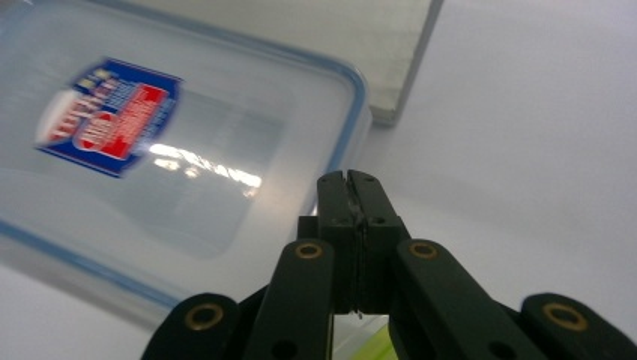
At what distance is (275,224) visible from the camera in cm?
19.0

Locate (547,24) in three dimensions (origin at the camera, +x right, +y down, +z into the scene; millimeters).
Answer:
(170, -115, 240)

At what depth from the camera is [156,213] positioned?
193 millimetres

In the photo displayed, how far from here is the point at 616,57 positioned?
0.228 m

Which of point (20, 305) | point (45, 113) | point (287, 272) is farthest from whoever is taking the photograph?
point (45, 113)

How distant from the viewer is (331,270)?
0.213 ft

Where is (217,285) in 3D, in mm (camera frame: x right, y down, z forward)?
(-55, 58, 179)

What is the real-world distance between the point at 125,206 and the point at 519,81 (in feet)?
0.883

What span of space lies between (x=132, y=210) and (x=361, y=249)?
6.59 inches

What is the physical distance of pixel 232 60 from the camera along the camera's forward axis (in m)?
0.222

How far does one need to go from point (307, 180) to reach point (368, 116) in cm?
5.6

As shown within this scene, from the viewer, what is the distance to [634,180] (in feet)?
0.648

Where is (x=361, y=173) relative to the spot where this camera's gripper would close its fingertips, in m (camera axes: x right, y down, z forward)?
(0.006, -0.009, 0.003)

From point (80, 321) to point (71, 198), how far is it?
73mm

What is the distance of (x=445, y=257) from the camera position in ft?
0.226

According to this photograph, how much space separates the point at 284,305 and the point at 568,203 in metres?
0.207

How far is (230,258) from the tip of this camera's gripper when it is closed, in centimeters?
10.0

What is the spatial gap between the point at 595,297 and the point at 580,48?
0.172 m

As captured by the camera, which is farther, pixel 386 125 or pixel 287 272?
pixel 386 125

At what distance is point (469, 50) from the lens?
0.767ft

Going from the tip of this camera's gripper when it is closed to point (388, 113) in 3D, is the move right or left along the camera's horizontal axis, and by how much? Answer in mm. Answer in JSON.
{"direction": "right", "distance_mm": 35}

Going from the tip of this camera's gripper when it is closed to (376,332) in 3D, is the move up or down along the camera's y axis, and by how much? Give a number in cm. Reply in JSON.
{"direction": "down", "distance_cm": 7.2}

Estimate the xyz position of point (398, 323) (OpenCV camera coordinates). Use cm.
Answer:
(1.8, 3.2, 7.2)

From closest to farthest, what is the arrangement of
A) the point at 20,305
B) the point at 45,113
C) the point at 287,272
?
1. the point at 287,272
2. the point at 20,305
3. the point at 45,113

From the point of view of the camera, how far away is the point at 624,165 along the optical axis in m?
0.201

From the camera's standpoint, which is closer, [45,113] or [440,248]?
[440,248]

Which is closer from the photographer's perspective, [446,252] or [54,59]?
[446,252]
